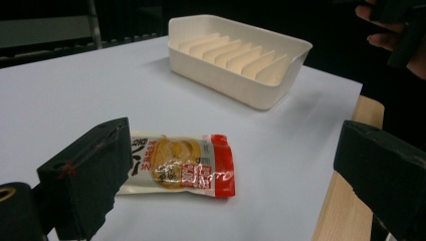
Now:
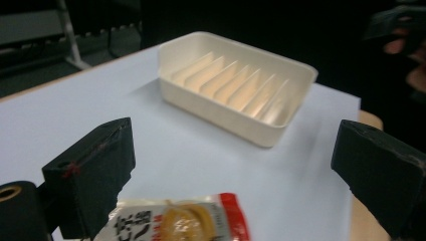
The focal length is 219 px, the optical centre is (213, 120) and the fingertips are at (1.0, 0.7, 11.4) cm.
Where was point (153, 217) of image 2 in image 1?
[148, 142]
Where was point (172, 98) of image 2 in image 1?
[178, 68]
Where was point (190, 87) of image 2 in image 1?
[195, 55]
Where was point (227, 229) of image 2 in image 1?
[213, 157]
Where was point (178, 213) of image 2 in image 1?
[170, 141]
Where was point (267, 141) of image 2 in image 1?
[262, 102]
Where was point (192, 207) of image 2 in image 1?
[184, 140]
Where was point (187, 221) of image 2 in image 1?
[177, 145]
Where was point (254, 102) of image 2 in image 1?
[252, 66]
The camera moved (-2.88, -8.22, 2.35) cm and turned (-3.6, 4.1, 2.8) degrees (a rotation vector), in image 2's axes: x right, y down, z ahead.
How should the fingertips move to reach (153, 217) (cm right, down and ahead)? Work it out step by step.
Match in image 1: (148, 142)
Lens distortion: small
Without the rotation = (148, 142) rotated by (3.6, -4.1, -2.8) degrees = (132, 132)
Parallax in y = 132 - 217 = -85 px
Pixels from centre = 132 - 120 = 12 px
Depth = (focal length × move down - pixels from centre × move ahead) / parallax = (219 × (-8.22) - 12 × 2.35) / (-85) = (-1800.18 - 28.2) / (-85) = -1828.38 / (-85) = 21.5 cm
Right of the camera = (x - centre x) × depth / focal length = (153 - 213) × 21.5 / 219 = -5.9 cm
Down from the camera = (y - centre y) × depth / focal length = (217 - 120) × 21.5 / 219 = 9.5 cm
Offset = (right, down, depth) - fingertips = (-5.9, 9.5, 21.5) - (1.0, 0.7, 11.4) = (-6.9, 8.8, 10.1) cm
Is that point where the fingertips would close? no
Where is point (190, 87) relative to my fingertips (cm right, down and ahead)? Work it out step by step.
Match in image 1: (195, 55)
Lens distortion: small
Without the rotation = (195, 55) rotated by (3.6, -4.1, -2.8) degrees = (175, 40)
Parallax in y = 40 - 87 = -47 px
Pixels from centre = 40 - 120 = -80 px
Depth = (focal length × move down - pixels from centre × move ahead) / parallax = (219 × (-8.22) - (-80) × 2.35) / (-47) = (-1800.18 - (-188)) / (-47) = -1612.18 / (-47) = 34.3 cm
Right of the camera = (x - centre x) × depth / focal length = (190 - 213) × 34.3 / 219 = -3.6 cm
Down from the camera = (y - centre y) × depth / focal length = (87 - 120) × 34.3 / 219 = -5.2 cm
Offset = (right, down, depth) - fingertips = (-3.6, -5.2, 34.3) - (1.0, 0.7, 11.4) = (-4.6, -5.9, 22.9) cm
Is that point where the fingertips would close? no
